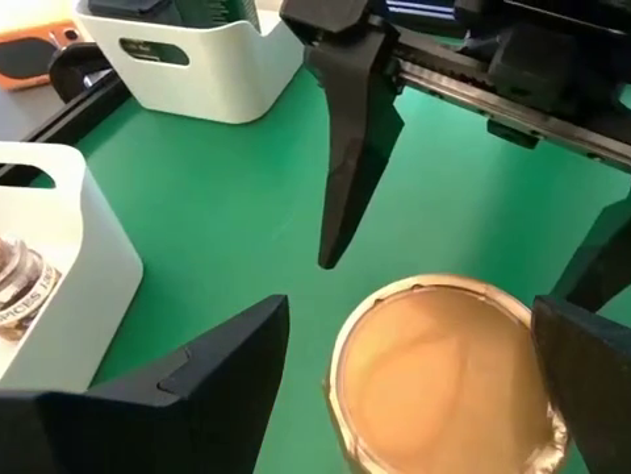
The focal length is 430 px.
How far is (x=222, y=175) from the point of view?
12.34 inches

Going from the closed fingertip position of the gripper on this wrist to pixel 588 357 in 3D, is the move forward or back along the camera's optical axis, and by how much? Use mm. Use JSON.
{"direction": "back", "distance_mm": 31}

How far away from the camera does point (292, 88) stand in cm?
36.6

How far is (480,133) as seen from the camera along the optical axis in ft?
0.98

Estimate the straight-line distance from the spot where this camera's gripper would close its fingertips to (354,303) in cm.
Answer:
12.8

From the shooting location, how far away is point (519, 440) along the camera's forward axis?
0.310 feet

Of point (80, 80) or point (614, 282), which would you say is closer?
point (614, 282)

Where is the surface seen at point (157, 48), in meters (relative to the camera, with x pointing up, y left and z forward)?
(0.134, 0.111, 0.315)

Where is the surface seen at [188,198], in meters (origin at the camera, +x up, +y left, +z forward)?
(0.027, 0.086, 0.305)

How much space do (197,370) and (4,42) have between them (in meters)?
2.54

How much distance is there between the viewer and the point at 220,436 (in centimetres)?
7.1

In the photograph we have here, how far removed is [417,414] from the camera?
0.10 m

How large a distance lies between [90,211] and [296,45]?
0.750 feet

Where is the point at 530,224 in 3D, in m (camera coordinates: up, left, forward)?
(0.008, -0.131, 0.247)

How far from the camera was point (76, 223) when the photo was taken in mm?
214

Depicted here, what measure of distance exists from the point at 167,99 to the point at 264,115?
0.255 feet

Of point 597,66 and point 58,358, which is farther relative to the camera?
point 58,358

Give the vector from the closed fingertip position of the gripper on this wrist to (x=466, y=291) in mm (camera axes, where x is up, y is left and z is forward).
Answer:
(5, -21, 9)

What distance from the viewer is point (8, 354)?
0.25m

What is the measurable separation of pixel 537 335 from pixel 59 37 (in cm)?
246.5

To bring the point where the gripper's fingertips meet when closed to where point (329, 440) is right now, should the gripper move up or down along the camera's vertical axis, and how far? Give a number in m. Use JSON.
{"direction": "down", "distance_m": 0.074}

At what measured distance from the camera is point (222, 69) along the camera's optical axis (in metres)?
0.30

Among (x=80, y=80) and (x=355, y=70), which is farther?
(x=80, y=80)

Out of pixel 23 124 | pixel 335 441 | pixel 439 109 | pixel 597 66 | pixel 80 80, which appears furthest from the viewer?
pixel 23 124

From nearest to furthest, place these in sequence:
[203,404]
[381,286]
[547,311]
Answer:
[203,404], [547,311], [381,286]

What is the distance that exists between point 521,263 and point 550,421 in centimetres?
15.4
